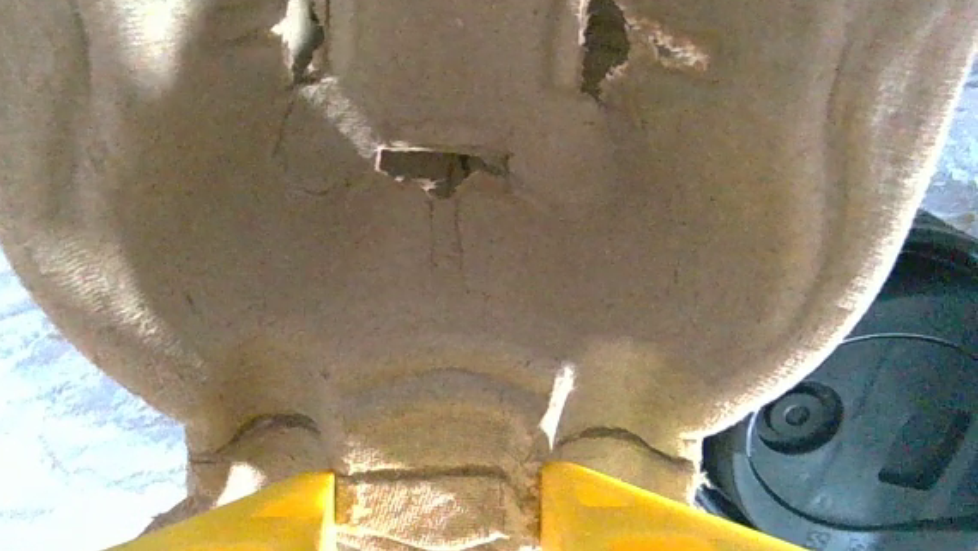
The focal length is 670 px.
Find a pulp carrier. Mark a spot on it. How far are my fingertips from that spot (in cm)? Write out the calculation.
Where the fingertips would meet: pixel (438, 503), depth ≈ 9.3 cm
Pulp carrier: pixel (429, 95), depth ≈ 10.9 cm
Ahead = object depth - fingertip depth = 10.9 - 9.3 = 1.6 cm
Right of the fingertips ≈ -0.1 cm
Down from the fingertips ≈ -6.1 cm
Distance = √(ahead² + right² + down²) = √(1.6² + (-0.1)² + (-6.1)²) = 6.3 cm
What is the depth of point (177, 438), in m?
0.22
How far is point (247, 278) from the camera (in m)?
0.09
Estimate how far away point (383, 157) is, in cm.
11.3
